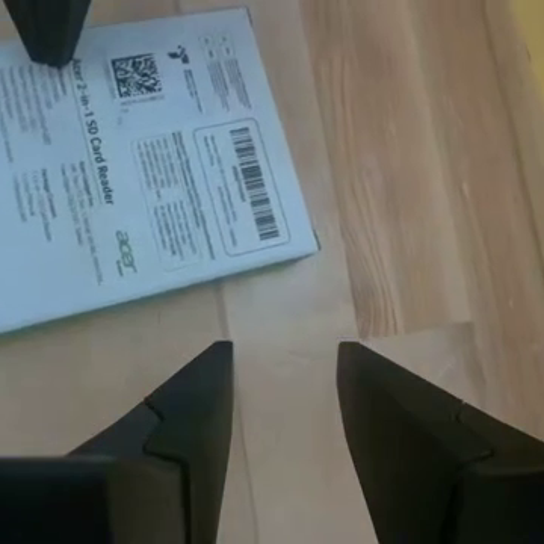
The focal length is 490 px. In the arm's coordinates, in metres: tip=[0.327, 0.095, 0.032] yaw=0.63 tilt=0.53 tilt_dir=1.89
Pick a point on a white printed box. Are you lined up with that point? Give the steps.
White printed box: pixel (89, 183)
Where the gripper would land: (246, 354)
Gap right in the image ≈ -0.050 m
Gap up in the image ≈ 0.049 m
Image right, in the arm's axes = (cos(yaw), sin(yaw)) = (cos(0.63), sin(0.63)) = (0.808, 0.589)
Image up, in the arm's axes = (-sin(yaw), cos(yaw)) = (-0.589, 0.808)
Move = gap right × image right + gap up × image up = -0.050 × (0.808, 0.589) + 0.049 × (-0.589, 0.808) = (-0.069, 0.010) m
New position = tip + move = (0.327, 0.095) + (-0.069, 0.010) = (0.258, 0.105) m
Length of the move = √((-0.069)² + 0.010²) = 0.070 m
Lined up (within 0.02 m)? 0.070 ≥ 0.02, so no
